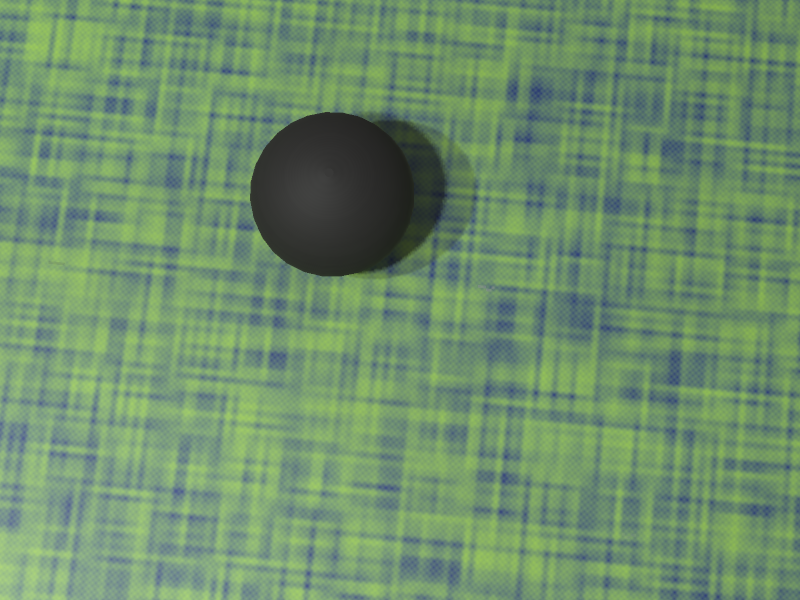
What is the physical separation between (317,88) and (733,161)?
0.10 meters

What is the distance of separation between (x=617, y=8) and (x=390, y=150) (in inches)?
3.07

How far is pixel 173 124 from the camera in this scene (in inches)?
16.07

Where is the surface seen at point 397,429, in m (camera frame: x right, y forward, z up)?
(-0.001, 0.393, -0.031)

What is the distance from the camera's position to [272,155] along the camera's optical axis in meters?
0.37

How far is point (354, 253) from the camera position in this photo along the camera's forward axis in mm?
373

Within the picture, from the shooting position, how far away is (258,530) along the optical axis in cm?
38.9

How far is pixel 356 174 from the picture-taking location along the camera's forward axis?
36.7 centimetres

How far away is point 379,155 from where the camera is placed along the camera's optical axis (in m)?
0.37

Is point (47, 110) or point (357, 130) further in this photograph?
point (47, 110)

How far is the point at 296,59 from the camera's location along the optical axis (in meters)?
0.41

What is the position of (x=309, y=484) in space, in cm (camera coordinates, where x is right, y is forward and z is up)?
(-2.1, 39.1, -4.3)

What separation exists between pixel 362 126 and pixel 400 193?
17 mm

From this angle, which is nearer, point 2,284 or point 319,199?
point 319,199

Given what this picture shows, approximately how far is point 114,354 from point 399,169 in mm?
83

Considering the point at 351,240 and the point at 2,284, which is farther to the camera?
the point at 2,284

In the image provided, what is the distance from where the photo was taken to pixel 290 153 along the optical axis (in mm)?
370
